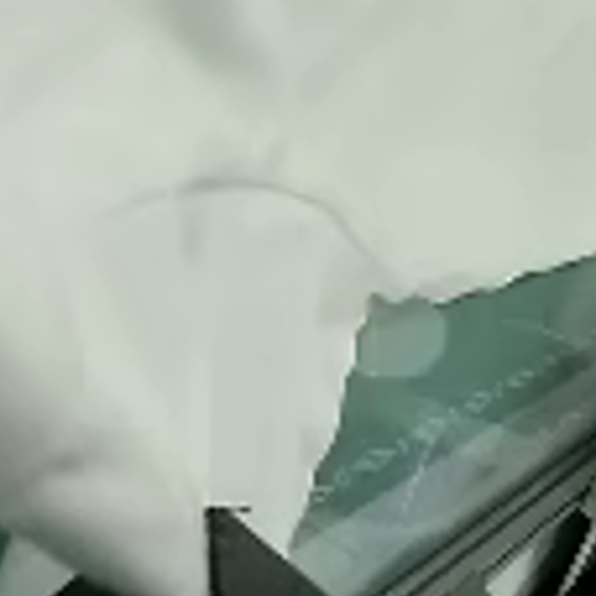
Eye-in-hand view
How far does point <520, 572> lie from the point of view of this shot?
59.6 cm.
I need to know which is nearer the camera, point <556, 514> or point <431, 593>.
Point <431, 593>.
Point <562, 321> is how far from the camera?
46.5 cm.
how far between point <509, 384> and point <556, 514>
14.0 cm.
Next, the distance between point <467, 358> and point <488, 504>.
12.2 cm.
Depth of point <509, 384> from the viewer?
44.8 cm.
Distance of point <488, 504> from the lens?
50.1 cm.
